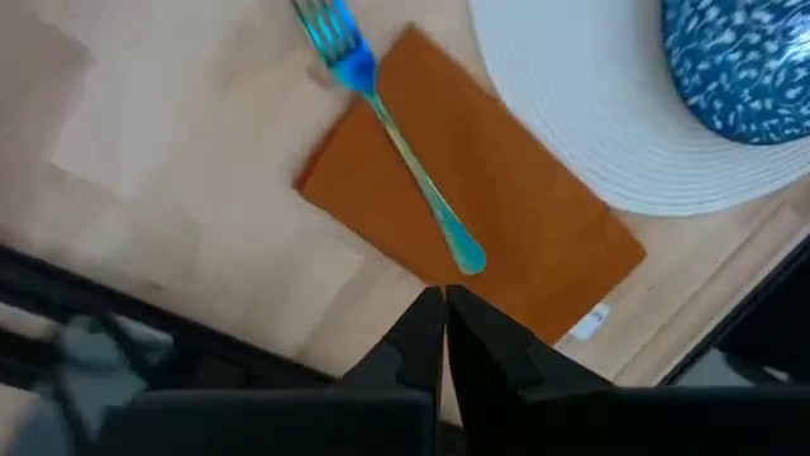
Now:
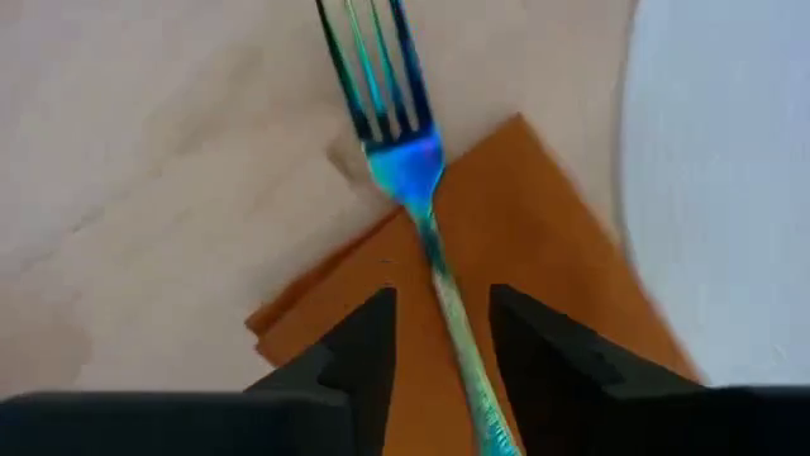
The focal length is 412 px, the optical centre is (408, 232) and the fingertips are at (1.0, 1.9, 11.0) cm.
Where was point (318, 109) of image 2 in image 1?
[293, 52]
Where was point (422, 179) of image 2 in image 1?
[365, 76]
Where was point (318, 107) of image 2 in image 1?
[292, 50]
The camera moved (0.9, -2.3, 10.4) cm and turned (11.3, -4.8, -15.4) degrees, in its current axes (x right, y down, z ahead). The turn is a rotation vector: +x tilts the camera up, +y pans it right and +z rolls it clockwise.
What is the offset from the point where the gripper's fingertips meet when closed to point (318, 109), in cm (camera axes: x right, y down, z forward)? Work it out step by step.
Same point in image 1: (293, 52)
Lens distortion: small
Without the rotation = (293, 52) rotated by (-11.3, 4.8, 15.4) degrees = (373, 126)
Disparity in x = 373 - 318 = 55 px
Pixels from centre = 373 - 408 = -35 px
Depth = (focal length * move right - pixels from centre * move ahead) / disparity = (412 * 0.9 - (-35) * 10.4) / 55 = (370.8 - (-364)) / 55 = 734.8 / 55 = 13.4 cm
Right of the camera = (x - centre x) * depth / focal length = (318 - 408) * 13.4 / 412 = -2.9 cm
Down from the camera = (y - centre y) * depth / focal length = (109 - 232) * 13.4 / 412 = -4.0 cm
From the fingertips = (right, down, depth) - fingertips = (-2.9, -4.0, 13.4) - (1.0, 1.9, 11.0) = (-3.9, -5.9, 2.4) cm
Is that point where the fingertips would close? no
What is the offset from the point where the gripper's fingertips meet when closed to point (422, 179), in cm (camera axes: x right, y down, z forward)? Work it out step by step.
Same point in image 1: (365, 76)
Lens distortion: small
Without the rotation = (365, 76) rotated by (-11.3, 4.8, 15.4) degrees = (431, 162)
Disparity in y = 162 - 179 = -17 px
Pixels from centre = 162 - 232 = -70 px
Depth = (focal length * move down - pixels from centre * move ahead) / disparity = (412 * (-2.3) - (-70) * 10.4) / (-17) = (-947.6 - (-728)) / (-17) = -219.6 / (-17) = 12.9 cm
Right of the camera = (x - centre x) * depth / focal length = (422 - 408) * 12.9 / 412 = 0.4 cm
Down from the camera = (y - centre y) * depth / focal length = (179 - 232) * 12.9 / 412 = -1.7 cm
From the fingertips = (right, down, depth) - fingertips = (0.4, -1.7, 12.9) - (1.0, 1.9, 11.0) = (-0.6, -3.6, 1.9) cm
Is that point where the fingertips would close? no
